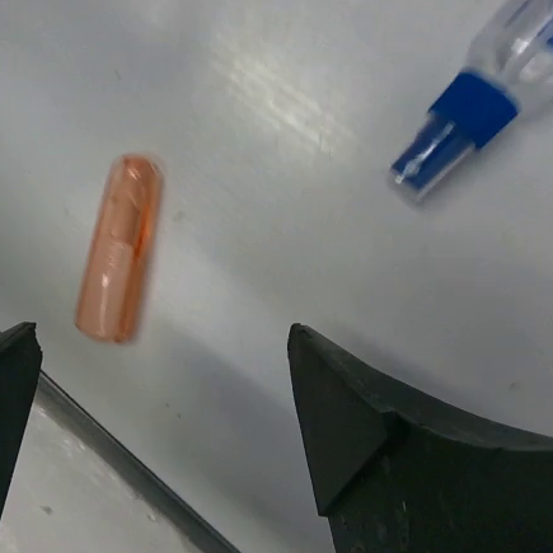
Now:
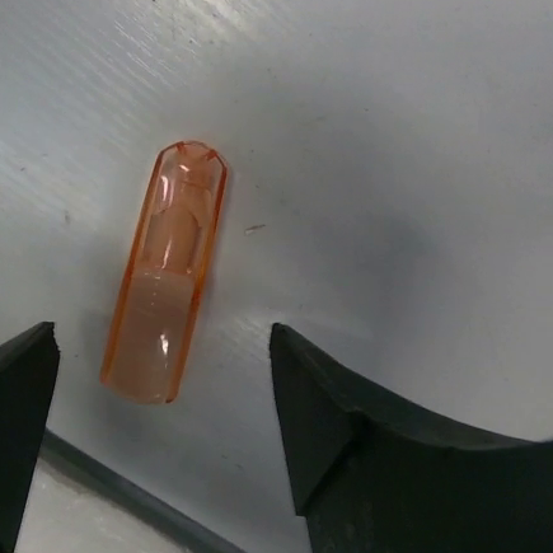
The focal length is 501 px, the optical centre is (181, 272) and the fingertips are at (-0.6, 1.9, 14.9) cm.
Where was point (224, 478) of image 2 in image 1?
[164, 423]
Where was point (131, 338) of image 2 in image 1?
[93, 290]
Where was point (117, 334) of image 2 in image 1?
[86, 288]
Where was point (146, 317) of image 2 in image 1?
[101, 273]
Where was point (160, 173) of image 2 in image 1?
[114, 174]
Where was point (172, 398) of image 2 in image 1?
[120, 339]
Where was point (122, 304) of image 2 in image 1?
[90, 265]
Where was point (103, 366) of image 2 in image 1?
[77, 312]
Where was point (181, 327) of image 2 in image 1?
[124, 282]
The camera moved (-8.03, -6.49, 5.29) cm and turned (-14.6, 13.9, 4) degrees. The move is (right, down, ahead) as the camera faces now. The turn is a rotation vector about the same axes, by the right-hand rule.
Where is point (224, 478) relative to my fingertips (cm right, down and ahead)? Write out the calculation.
Same point in image 1: (164, 423)
Lens distortion: small
With the camera's turn undone = (164, 423) rotated by (14.6, -13.9, -4) degrees = (48, 298)
Parallax in y = 298 - 478 = -180 px
Pixels from centre = 298 - 272 = 26 px
Depth = (focal length * move down - pixels from centre * move ahead) / parallax = (501 * (-6.49) - 26 * 5.29) / (-180) = (-3251.49 - 137.54) / (-180) = -3389.03 / (-180) = 18.8 cm
Right of the camera = (x - centre x) * depth / focal length = (224 - 181) * 18.8 / 501 = 1.6 cm
Down from the camera = (y - centre y) * depth / focal length = (478 - 272) * 18.8 / 501 = 7.7 cm
Offset = (right, down, depth) - fingertips = (1.6, 7.7, 18.8) - (-0.6, 1.9, 14.9) = (2.2, 5.8, 3.9) cm
Is that point where the fingertips would close? no
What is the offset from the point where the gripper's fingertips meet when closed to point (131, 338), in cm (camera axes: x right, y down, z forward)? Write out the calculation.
Same point in image 1: (93, 290)
Lens distortion: small
With the camera's turn undone = (93, 290) rotated by (14.6, -13.9, -4) degrees = (-48, 168)
Parallax in x = -48 - 131 = -179 px
Pixels from centre = -48 - 181 = -229 px
Depth = (focal length * move right - pixels from centre * move ahead) / parallax = (501 * (-8.03) - (-229) * 5.29) / (-179) = (-4023.03 - (-1211.41)) / (-179) = -2811.62 / (-179) = 15.7 cm
Right of the camera = (x - centre x) * depth / focal length = (131 - 181) * 15.7 / 501 = -1.6 cm
Down from the camera = (y - centre y) * depth / focal length = (338 - 272) * 15.7 / 501 = 2.1 cm
Offset = (right, down, depth) - fingertips = (-1.6, 2.1, 15.7) - (-0.6, 1.9, 14.9) = (-1.0, 0.2, 0.8) cm
Is that point where the fingertips would close? yes
